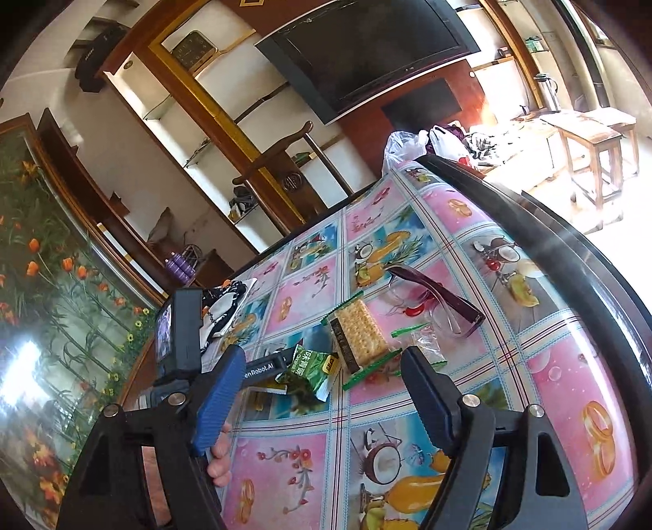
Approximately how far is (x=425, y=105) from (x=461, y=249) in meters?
1.517

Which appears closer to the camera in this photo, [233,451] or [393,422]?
[393,422]

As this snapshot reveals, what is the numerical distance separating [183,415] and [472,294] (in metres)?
0.217

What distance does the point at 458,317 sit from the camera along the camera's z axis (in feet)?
0.606

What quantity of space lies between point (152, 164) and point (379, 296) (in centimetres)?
190.7

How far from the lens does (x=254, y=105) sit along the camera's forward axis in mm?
1191

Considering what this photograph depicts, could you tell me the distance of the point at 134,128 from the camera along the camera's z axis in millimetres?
1170

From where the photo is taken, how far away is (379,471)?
142 millimetres

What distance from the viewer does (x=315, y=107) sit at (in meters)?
1.128

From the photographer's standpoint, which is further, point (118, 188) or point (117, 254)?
point (118, 188)

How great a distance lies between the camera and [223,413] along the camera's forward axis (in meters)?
0.078

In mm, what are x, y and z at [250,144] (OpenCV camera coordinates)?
(-435, -830, 1311)

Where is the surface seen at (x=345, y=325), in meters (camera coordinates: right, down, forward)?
(0.024, 0.045, 0.256)

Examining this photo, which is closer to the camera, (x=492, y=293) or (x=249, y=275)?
(x=492, y=293)

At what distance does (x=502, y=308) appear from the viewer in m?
0.158

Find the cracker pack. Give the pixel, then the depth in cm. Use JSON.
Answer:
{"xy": [359, 330], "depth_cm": 23.7}

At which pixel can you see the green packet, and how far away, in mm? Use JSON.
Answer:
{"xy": [309, 371], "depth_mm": 234}

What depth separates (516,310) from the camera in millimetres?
148

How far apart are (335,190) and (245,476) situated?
1.543 meters
